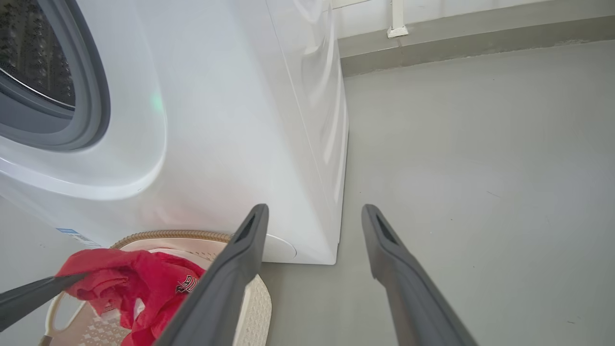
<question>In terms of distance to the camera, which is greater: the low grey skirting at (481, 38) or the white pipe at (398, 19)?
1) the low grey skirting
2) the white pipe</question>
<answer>2) the white pipe</answer>
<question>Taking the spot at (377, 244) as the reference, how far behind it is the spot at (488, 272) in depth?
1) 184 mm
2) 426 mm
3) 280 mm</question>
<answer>3) 280 mm</answer>
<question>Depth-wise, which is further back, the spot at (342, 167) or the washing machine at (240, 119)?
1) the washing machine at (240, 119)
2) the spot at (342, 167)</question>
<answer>2) the spot at (342, 167)</answer>
